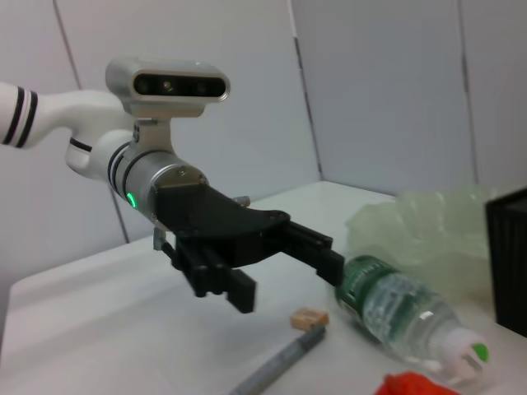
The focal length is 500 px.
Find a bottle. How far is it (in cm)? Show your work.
Position in the image: (403, 305)
Opposite edges: (391, 352), (431, 290)
Size in pixels = sqrt((431 - 391)^2 + (352 - 290)^2) = 74 px
Physical size: about 5.9 cm
Depth = focal length * physical size / size in pixels = 500 * 5.9 / 74 = 39.9 cm
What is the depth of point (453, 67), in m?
0.641
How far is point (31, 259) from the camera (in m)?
0.846
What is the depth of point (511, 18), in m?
0.546
